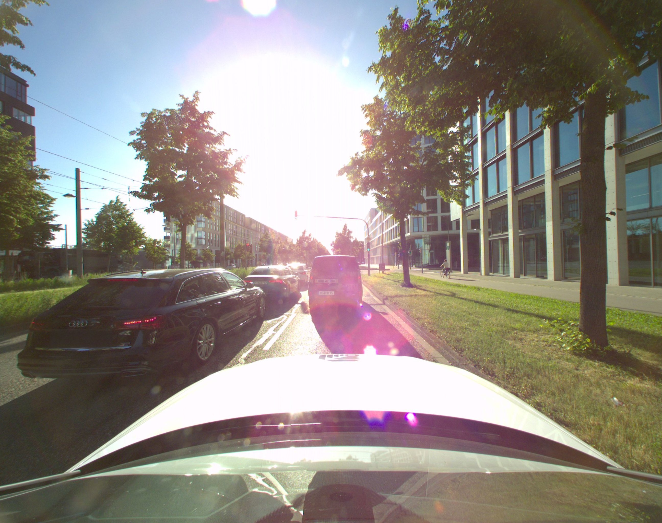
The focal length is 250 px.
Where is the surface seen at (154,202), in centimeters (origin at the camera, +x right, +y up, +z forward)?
(-921, 286, 1258)

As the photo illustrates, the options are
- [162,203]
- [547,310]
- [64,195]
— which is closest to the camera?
[547,310]

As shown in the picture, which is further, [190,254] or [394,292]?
[190,254]

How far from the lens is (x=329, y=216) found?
2370 centimetres

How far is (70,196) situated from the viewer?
62.5ft

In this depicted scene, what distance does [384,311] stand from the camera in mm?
7629

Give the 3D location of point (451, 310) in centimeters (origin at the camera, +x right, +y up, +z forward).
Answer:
(322, -138, 686)

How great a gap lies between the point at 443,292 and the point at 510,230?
47.8 feet

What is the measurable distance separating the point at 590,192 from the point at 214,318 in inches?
238

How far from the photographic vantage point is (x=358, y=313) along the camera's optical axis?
732 cm

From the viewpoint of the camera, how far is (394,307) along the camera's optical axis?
7595 mm

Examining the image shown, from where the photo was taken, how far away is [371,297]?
1095cm

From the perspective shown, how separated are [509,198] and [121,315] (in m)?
25.4

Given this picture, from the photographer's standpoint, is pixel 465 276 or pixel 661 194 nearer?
pixel 661 194

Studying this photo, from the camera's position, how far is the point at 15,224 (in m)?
14.4

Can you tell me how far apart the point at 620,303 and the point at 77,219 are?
31555mm

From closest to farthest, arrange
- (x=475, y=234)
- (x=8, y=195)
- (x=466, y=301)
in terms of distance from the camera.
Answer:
(x=466, y=301) < (x=8, y=195) < (x=475, y=234)

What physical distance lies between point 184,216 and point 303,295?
8.31 m

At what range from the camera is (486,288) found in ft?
45.3

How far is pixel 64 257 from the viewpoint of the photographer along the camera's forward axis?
99.4 ft

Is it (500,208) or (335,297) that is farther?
(500,208)

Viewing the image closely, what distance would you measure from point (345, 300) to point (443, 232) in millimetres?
45432

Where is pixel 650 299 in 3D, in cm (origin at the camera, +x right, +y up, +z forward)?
(1101, -137, 865)
